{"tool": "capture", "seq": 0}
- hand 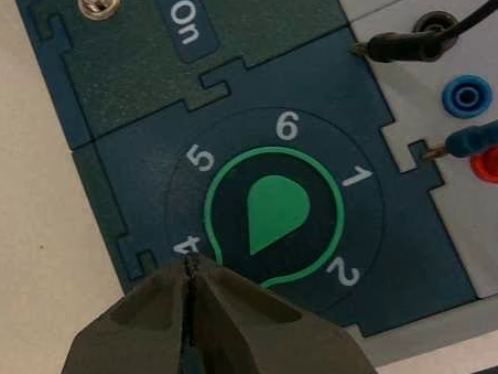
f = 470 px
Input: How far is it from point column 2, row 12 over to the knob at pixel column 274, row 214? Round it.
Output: approximately 23 centimeters
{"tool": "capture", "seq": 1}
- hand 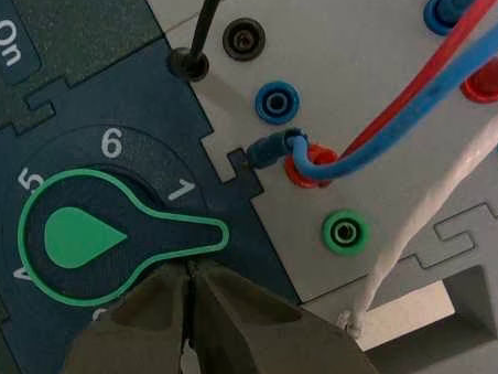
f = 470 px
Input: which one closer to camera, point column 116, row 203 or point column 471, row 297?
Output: point column 116, row 203
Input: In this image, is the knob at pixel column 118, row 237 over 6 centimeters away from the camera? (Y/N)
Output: Y
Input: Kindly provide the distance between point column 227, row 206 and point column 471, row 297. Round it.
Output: approximately 8 centimeters
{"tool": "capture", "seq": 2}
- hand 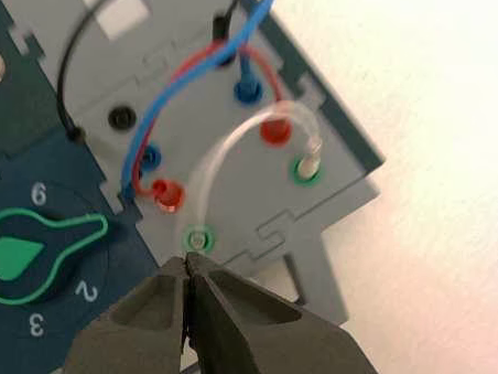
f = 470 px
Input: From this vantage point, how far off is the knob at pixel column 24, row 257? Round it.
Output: approximately 19 centimeters
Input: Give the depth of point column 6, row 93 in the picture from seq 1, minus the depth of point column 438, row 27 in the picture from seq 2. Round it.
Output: -15 centimeters
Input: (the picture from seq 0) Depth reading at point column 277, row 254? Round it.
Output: approximately 15 centimeters
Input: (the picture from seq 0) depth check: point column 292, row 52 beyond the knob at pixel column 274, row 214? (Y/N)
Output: Y
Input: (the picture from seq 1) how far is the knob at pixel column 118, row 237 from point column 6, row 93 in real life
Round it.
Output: approximately 7 centimeters
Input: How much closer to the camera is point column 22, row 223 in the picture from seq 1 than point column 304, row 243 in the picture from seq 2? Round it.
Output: 8 centimeters
